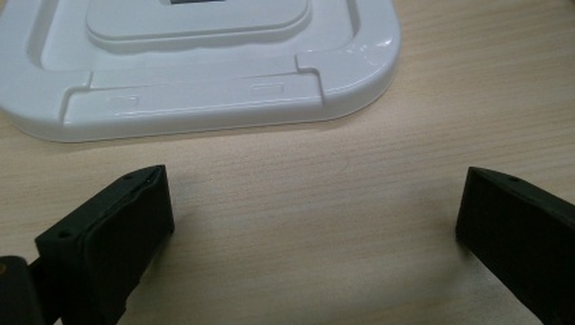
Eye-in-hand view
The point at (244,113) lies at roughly 4.4 inches from the camera.
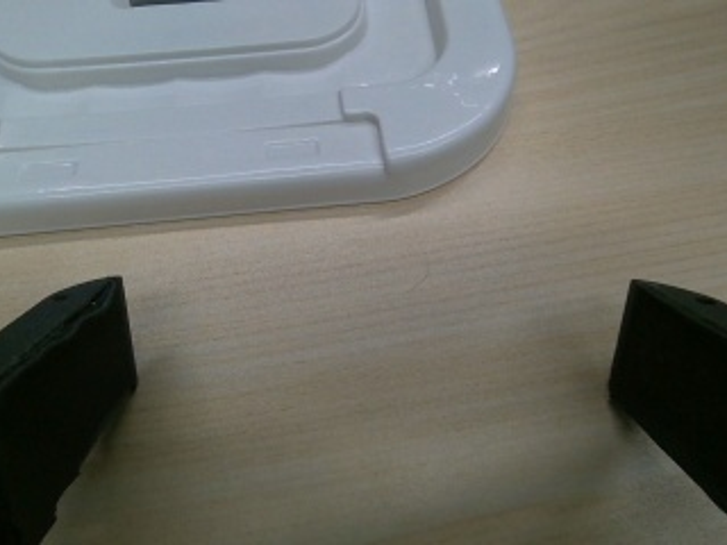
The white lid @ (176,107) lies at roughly 4.6 inches from the camera.
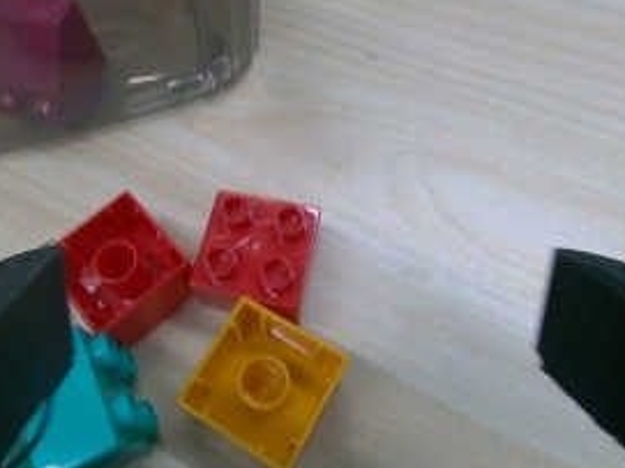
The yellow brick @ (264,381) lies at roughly 5.0 inches from the camera.
